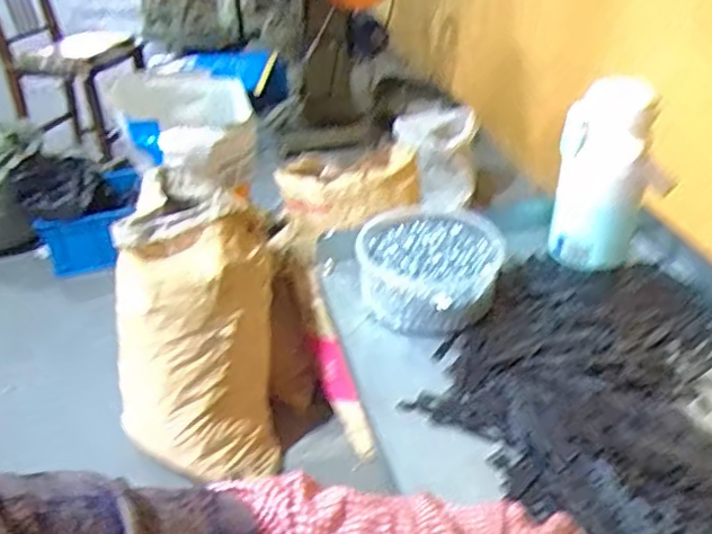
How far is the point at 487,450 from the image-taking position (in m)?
0.536

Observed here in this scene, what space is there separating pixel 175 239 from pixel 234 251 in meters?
0.120

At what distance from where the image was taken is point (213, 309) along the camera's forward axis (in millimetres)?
1313

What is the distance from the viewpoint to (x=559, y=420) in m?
0.542

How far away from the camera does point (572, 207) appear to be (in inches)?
28.64

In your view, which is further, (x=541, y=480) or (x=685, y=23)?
(x=685, y=23)

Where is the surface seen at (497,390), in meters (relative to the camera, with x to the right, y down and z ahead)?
(0.126, 0.110, 0.585)

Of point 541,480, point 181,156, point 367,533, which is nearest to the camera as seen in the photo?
point 367,533

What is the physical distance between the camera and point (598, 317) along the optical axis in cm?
66.0

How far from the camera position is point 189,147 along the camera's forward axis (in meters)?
1.562

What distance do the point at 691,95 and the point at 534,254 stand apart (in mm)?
1240

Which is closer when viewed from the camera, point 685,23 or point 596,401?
point 596,401

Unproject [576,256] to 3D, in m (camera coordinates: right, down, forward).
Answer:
(0.253, -0.012, 0.751)

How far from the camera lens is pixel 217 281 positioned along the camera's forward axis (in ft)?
4.263

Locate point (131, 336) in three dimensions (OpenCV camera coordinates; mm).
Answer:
(-453, 140, 1331)

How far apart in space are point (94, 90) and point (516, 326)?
2430 mm

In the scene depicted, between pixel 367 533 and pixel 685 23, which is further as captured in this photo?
pixel 685 23

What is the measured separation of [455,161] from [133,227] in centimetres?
144.8

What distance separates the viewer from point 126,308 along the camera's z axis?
1.305m

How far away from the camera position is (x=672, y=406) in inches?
22.22

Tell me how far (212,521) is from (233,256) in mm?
997

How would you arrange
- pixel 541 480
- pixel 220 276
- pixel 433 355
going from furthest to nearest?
1. pixel 220 276
2. pixel 433 355
3. pixel 541 480

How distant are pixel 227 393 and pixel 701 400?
1009mm
